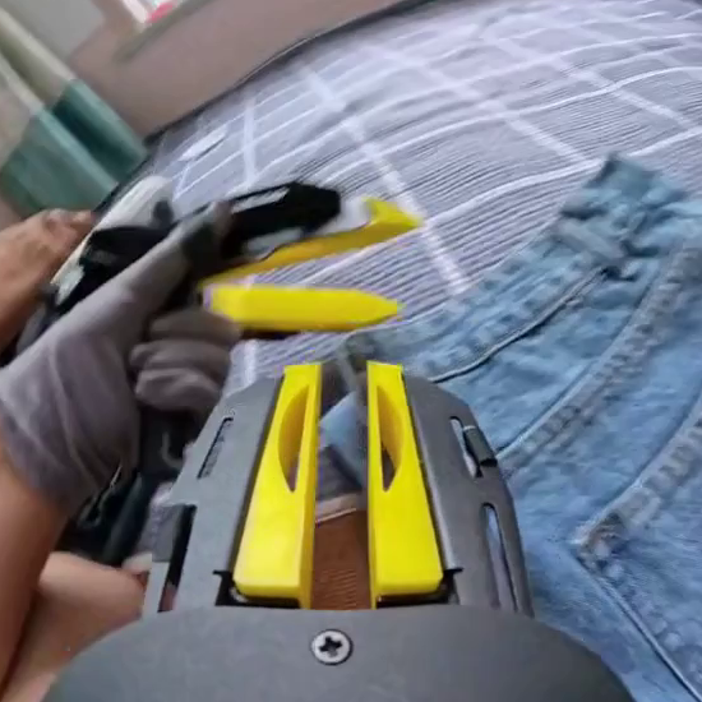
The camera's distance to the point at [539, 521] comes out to two hundred two millimetres.
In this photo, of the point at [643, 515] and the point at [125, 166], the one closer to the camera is the point at [643, 515].
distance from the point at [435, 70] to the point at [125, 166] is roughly one thousand one hundred sixty-three millimetres
